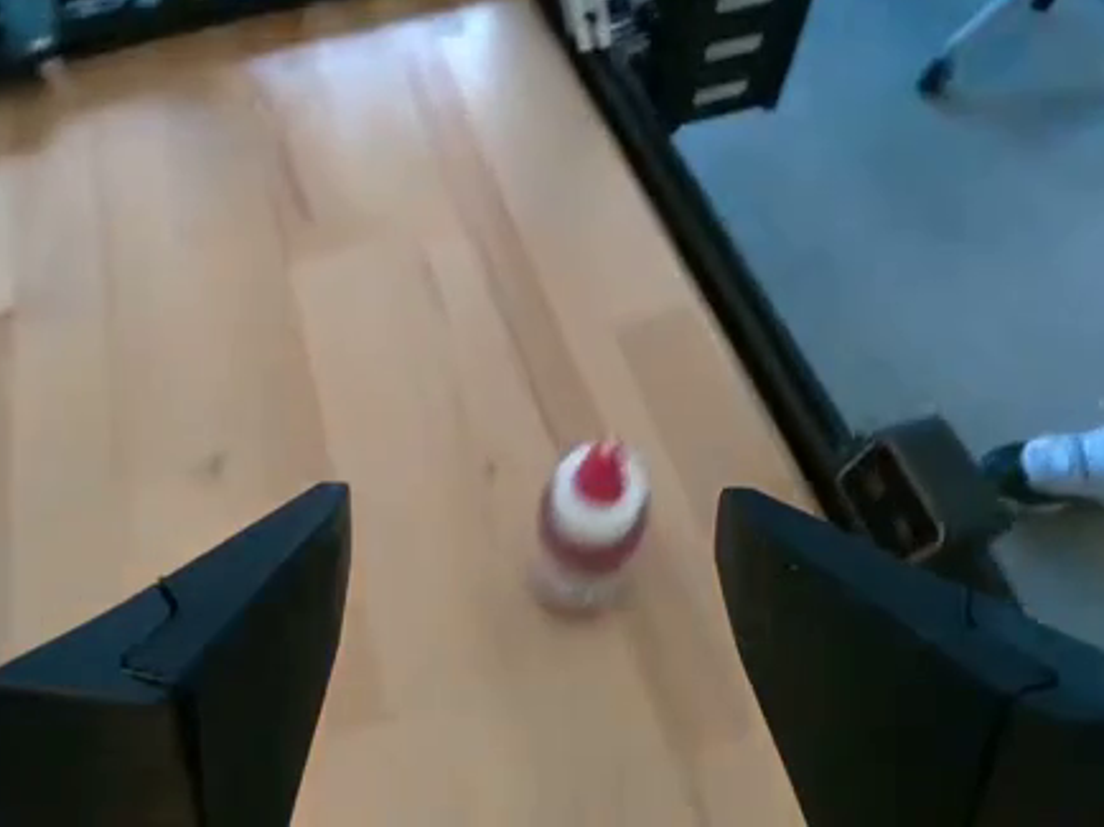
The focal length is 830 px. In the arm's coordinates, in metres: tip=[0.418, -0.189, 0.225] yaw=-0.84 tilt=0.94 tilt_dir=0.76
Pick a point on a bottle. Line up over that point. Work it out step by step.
Bottle: pixel (596, 494)
Going straight down, the gripper lands at: (512, 775)
Error right in the image ~ 0.026 m
Error up in the image ~ 0.062 m
Image right, in the arm's axes = (cos(yaw), sin(yaw)) = (cos(-0.84), sin(-0.84)) = (0.667, -0.745)
Image up, in the arm's axes = (-sin(yaw), cos(yaw)) = (0.745, 0.667)
Move = error right * image right + error up * image up = 0.026 * (0.667, -0.745) + 0.062 * (0.745, 0.667) = (0.064, 0.022) m
Target = tip + move = (0.418, -0.189) + (0.064, 0.022) = (0.482, -0.167) m
Distance to move = sqrt(0.064**2 + 0.022**2) = 0.068 m
Lined up to begin with (within 0.02 m)? 0.068 >= 0.02, so no
